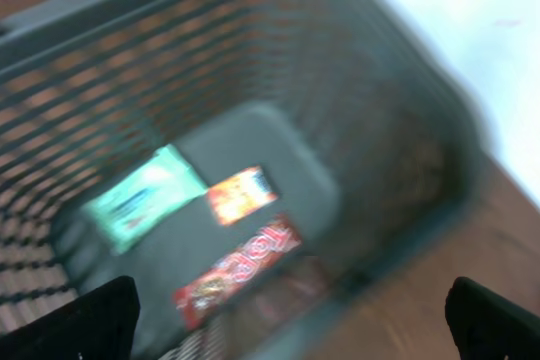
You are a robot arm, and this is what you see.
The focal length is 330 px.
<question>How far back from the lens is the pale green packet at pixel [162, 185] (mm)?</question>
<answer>approximately 426mm</answer>
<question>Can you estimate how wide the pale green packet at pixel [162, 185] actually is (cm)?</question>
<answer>approximately 7.2cm</answer>
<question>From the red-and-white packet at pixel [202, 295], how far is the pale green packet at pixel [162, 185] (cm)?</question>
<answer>approximately 15.0cm</answer>
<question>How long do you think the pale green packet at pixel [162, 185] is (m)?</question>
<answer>approximately 0.136m</answer>
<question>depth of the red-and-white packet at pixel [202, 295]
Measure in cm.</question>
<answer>approximately 40.4cm</answer>
